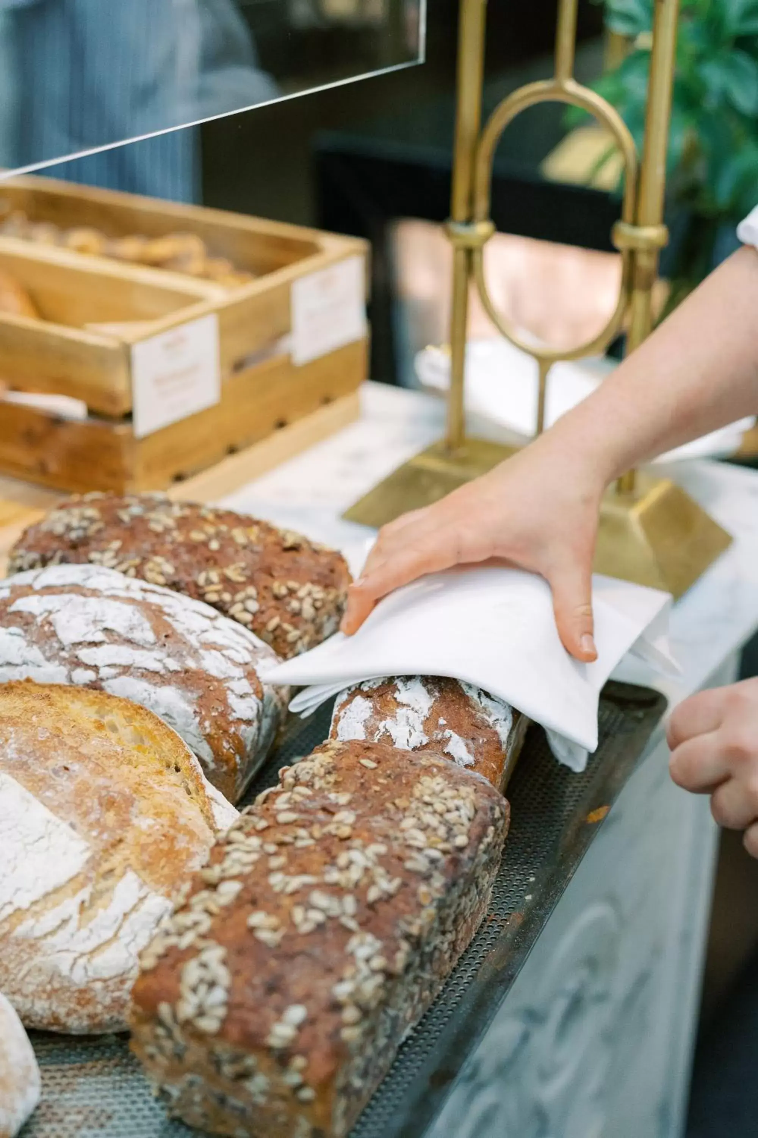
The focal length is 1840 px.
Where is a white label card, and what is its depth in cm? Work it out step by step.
Position in the image: (175, 374)
Edges: (135, 437), (215, 314)
Apparent size = sqrt((215 - 135)^2 + (437 - 314)^2) = 147 px
Physical size: about 12.4 cm
Distance from the camera = focal length * physical size / apparent size = 1840 * 12.4 / 147 = 155.2 cm
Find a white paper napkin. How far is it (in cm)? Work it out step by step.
Position in the image: (493, 648)
Edges: (262, 675), (667, 644)
Apparent size = sqrt((667 - 262)^2 + (675 - 644)^2) = 406 px
Physical size: about 26.1 cm
Distance from the camera = focal length * physical size / apparent size = 1840 * 26.1 / 406 = 118.3 cm
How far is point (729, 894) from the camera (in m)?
1.94
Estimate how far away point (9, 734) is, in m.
1.08
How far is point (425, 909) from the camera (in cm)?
98.6
